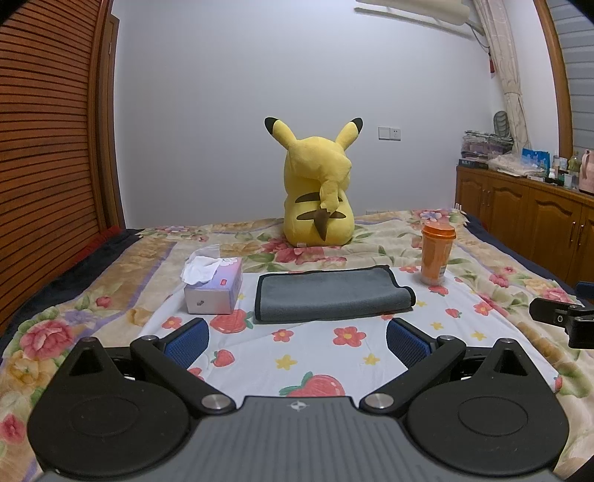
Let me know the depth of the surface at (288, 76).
The depth is 1536 mm.
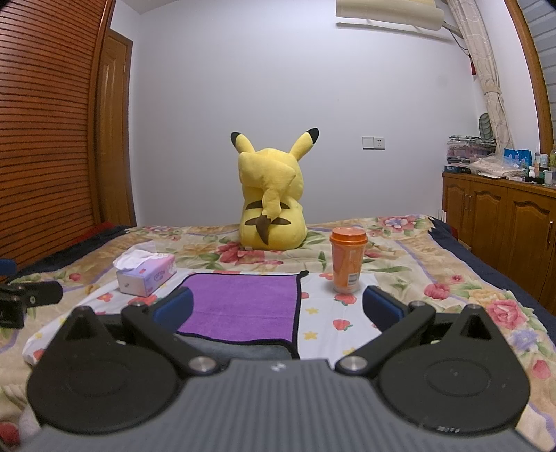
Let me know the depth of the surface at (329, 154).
The depth is 1773 mm.
